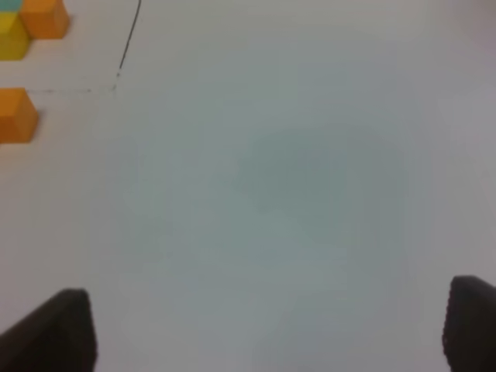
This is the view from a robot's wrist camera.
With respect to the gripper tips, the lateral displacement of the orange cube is 0.181 meters to the left.
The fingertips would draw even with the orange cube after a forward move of 0.279 meters.
